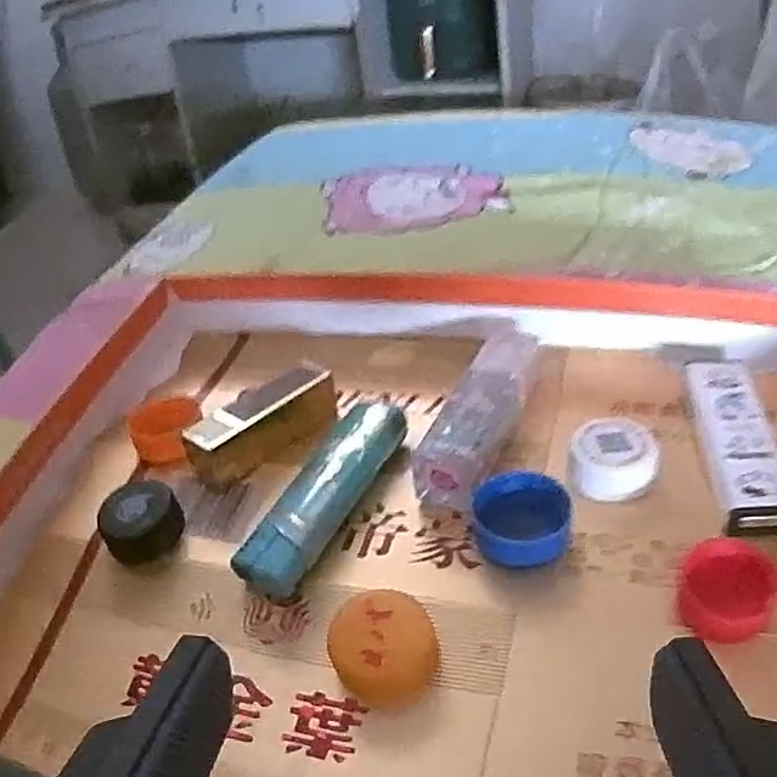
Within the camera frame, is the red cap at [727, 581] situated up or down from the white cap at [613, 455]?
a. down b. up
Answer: a. down
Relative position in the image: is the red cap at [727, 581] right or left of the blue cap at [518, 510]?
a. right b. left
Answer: a. right
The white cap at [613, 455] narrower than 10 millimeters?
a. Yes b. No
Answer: b. No
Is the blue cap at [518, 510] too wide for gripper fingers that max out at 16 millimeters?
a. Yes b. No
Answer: a. Yes
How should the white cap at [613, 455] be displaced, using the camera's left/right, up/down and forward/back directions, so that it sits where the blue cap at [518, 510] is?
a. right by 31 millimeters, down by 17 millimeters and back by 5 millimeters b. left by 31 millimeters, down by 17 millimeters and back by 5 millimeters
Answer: b. left by 31 millimeters, down by 17 millimeters and back by 5 millimeters
